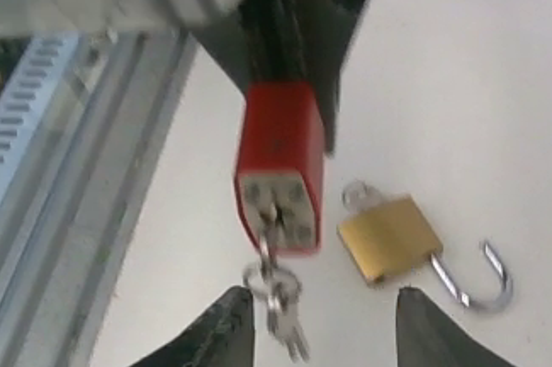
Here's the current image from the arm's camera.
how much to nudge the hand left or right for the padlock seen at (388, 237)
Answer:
3.2 cm to the right
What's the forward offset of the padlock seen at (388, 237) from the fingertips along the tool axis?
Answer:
roughly 14.7 cm
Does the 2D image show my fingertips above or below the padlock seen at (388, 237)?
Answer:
below
